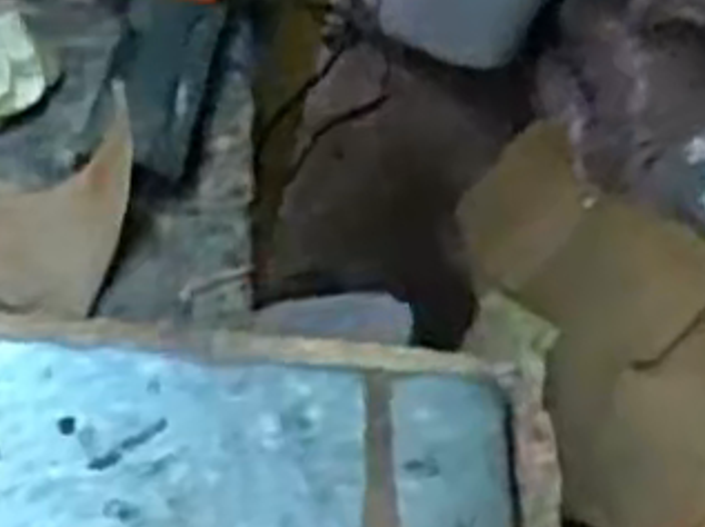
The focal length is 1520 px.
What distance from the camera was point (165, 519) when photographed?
0.535m

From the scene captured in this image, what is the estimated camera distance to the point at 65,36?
2.545 ft

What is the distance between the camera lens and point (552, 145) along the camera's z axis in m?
1.917

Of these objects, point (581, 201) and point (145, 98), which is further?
point (581, 201)

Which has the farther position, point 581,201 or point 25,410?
point 581,201

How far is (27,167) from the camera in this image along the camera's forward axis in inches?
27.54

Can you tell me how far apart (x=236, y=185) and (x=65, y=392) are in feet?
0.628

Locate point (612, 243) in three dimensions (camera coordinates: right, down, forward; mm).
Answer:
(289, -24, 1745)

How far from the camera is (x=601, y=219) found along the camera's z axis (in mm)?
1759

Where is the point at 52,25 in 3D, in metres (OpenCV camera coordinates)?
(-0.157, -0.125, 0.782)

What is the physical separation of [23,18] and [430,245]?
1.005 m

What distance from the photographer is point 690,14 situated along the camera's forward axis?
195.9 centimetres

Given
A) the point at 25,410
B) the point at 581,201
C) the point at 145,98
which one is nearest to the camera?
the point at 25,410

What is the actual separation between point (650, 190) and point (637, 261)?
0.094m

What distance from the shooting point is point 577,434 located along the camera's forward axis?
5.414 ft

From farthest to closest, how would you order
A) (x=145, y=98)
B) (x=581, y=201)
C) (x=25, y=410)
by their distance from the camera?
(x=581, y=201) > (x=145, y=98) > (x=25, y=410)

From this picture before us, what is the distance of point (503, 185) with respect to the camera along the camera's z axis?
183.2 cm

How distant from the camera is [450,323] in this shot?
1.768 meters

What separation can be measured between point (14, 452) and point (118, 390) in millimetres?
46

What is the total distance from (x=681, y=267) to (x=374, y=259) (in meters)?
0.337

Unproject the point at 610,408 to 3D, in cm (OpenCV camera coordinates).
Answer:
(27.1, 15.2, 167.0)

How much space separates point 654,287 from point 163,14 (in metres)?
1.046
